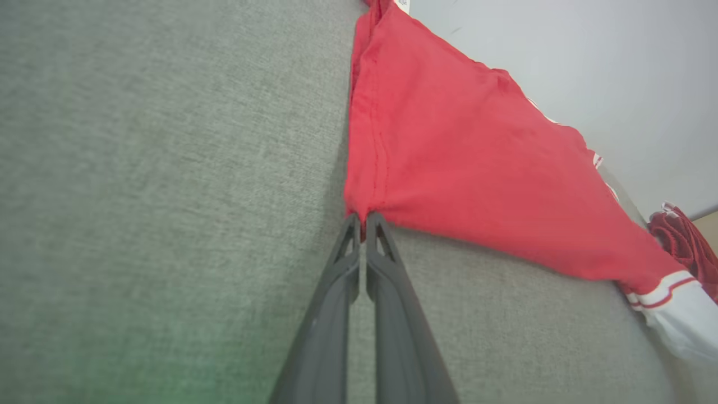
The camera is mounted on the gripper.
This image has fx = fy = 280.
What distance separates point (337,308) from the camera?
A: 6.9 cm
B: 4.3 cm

A

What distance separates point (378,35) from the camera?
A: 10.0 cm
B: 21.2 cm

B

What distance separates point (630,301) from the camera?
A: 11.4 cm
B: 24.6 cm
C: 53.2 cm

B

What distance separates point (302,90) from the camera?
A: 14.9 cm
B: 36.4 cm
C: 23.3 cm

A

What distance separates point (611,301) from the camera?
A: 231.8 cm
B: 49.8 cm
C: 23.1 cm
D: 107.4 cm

C

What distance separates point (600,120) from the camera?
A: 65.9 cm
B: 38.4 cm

A

